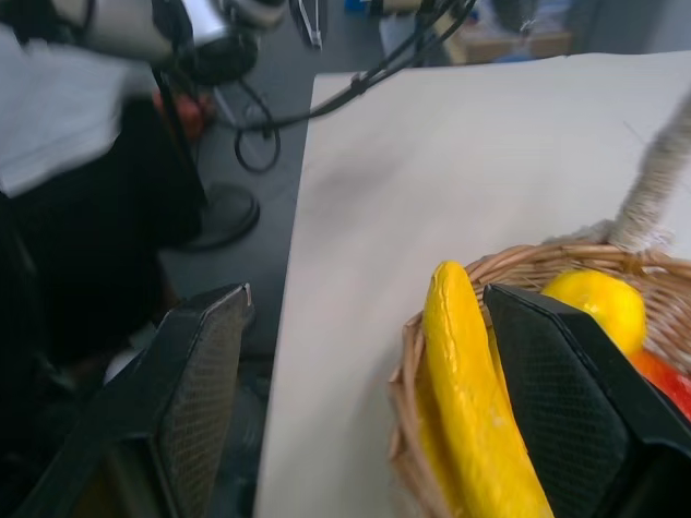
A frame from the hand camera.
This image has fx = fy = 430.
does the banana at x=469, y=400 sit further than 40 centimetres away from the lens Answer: No.
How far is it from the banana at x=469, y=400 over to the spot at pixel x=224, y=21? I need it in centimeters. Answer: 30.0 centimetres.
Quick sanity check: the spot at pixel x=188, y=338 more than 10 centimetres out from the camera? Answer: No.
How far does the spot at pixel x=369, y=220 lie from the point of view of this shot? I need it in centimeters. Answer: 41.7 centimetres.
